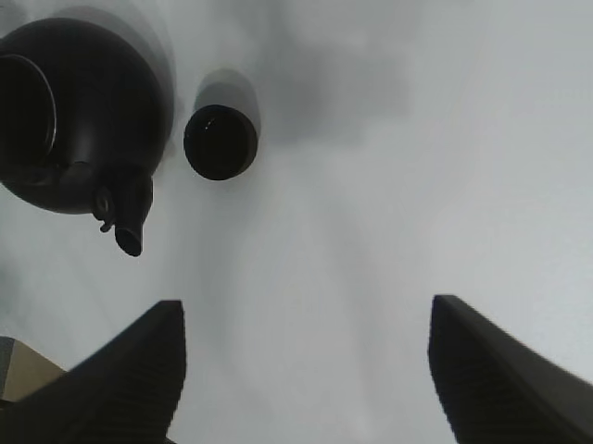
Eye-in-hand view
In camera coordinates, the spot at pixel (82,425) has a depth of 7 cm.
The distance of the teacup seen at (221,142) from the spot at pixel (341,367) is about 18 cm.
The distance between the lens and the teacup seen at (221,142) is 33 cm.
